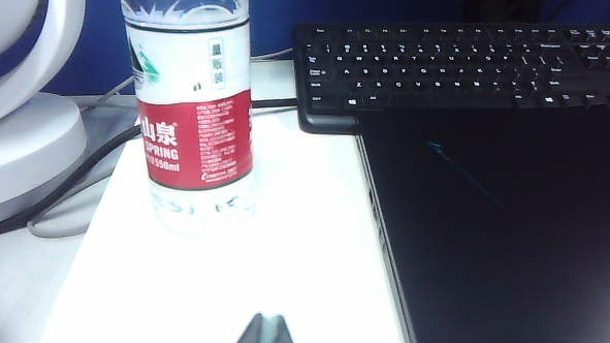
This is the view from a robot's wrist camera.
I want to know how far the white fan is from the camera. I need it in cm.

approximately 38.4 cm

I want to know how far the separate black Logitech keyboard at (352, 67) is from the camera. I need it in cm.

approximately 45.8 cm

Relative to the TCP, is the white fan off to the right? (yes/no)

no

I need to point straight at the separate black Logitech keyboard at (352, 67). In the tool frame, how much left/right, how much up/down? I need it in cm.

right 4.3 cm, down 8.8 cm

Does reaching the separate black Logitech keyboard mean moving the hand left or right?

right

